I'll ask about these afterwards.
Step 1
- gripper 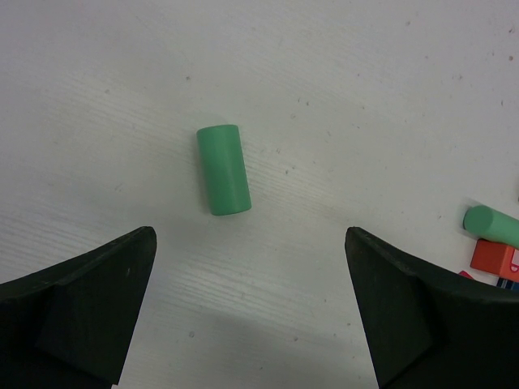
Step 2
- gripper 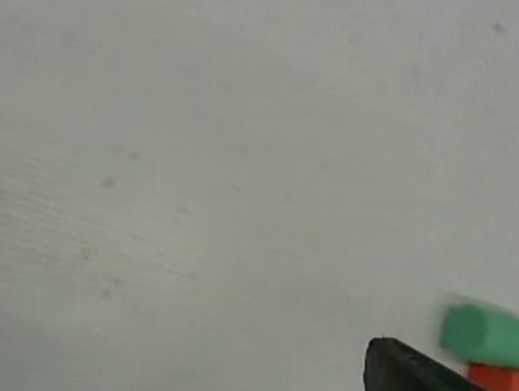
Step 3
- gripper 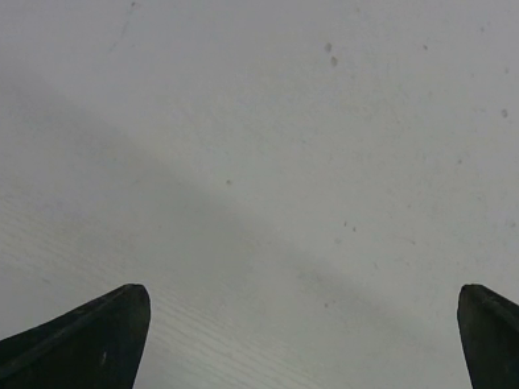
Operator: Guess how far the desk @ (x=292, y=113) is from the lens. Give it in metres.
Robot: 0.362
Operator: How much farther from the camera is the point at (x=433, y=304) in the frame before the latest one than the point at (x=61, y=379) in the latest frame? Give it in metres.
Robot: 0.265
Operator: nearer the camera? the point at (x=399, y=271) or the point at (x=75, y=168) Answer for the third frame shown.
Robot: point at (x=75, y=168)
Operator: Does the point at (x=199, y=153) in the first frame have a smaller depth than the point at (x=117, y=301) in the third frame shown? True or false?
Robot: False.
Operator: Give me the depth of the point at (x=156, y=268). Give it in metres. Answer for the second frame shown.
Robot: 0.282
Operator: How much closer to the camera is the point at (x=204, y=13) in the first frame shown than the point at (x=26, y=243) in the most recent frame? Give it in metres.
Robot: 0.050
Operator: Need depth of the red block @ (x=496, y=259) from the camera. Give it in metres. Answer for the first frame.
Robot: 0.299
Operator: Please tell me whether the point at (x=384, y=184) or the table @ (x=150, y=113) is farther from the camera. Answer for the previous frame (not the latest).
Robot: point at (x=384, y=184)
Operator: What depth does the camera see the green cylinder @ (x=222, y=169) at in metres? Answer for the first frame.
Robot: 0.212
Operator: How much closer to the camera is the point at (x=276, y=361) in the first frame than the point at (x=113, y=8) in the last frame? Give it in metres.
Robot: 0.068
